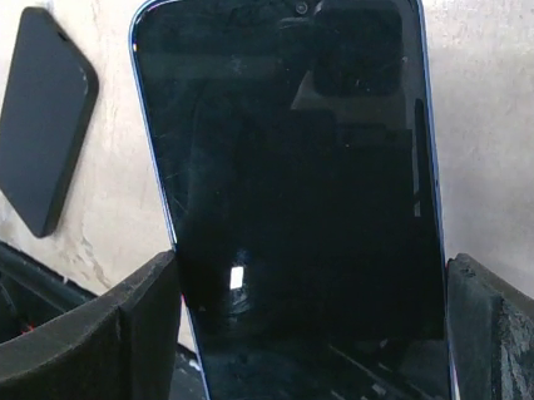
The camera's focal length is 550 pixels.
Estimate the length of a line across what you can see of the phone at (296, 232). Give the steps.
Actual size ≈ 6.9 cm
Edge pixels: (174, 245), (439, 218)
Apparent size = √((439 − 174)² + (245 − 218)²) = 266 px
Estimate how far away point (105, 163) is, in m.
0.315
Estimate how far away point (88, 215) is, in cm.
34.4
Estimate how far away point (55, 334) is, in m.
0.091
